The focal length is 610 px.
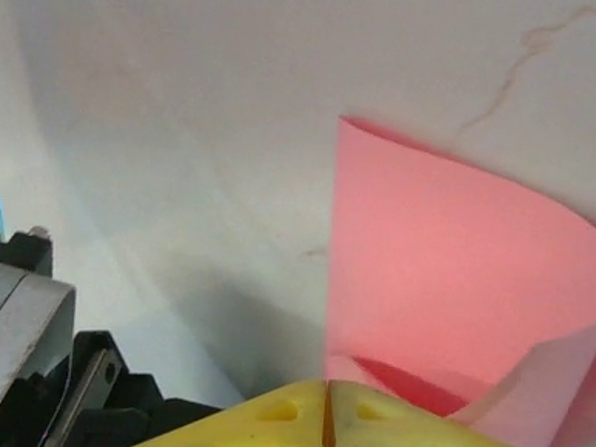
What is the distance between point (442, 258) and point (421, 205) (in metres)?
0.011

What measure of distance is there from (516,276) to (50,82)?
0.242m

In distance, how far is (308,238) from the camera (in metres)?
0.155

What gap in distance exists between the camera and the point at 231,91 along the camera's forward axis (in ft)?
0.532

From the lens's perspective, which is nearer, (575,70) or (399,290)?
(575,70)

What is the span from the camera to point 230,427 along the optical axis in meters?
0.076

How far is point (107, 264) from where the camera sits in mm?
289

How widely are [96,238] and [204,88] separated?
143mm

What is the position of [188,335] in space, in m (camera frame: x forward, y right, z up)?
(0.235, -0.042, -0.042)

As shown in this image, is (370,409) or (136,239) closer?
(370,409)

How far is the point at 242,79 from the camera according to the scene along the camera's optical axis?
0.513 feet

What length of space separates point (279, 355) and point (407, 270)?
6.9 centimetres

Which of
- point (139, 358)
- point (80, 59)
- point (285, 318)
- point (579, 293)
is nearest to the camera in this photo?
point (579, 293)

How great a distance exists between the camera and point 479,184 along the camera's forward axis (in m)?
0.108

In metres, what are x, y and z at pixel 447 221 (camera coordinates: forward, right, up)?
(0.116, 0.029, 0.001)

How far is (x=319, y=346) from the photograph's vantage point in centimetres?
16.6

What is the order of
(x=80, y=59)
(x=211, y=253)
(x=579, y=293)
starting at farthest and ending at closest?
(x=80, y=59) > (x=211, y=253) > (x=579, y=293)

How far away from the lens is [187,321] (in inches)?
9.15

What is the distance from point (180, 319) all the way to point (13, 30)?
0.581 feet

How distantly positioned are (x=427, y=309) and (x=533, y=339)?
2.5 centimetres

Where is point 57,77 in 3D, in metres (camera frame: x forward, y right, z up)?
(0.268, -0.106, 0.065)

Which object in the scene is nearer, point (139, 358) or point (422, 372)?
point (422, 372)

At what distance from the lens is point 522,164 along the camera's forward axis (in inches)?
3.92
